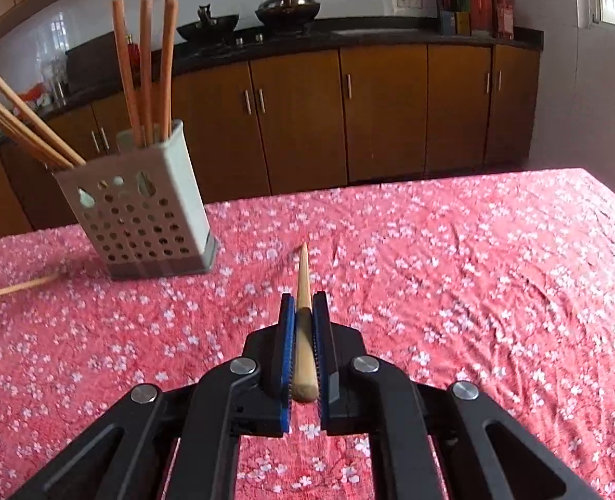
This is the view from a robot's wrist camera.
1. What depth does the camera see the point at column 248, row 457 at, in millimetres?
180 mm or so.
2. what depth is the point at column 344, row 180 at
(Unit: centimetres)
Maybe 158.8 cm.
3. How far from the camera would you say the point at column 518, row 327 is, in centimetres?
Somewhere near 22.8 cm.
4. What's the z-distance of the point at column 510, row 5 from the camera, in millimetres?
That's 1081 mm.
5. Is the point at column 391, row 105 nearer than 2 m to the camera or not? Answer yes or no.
Yes
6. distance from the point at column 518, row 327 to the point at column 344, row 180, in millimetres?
Best guess: 1422 mm.
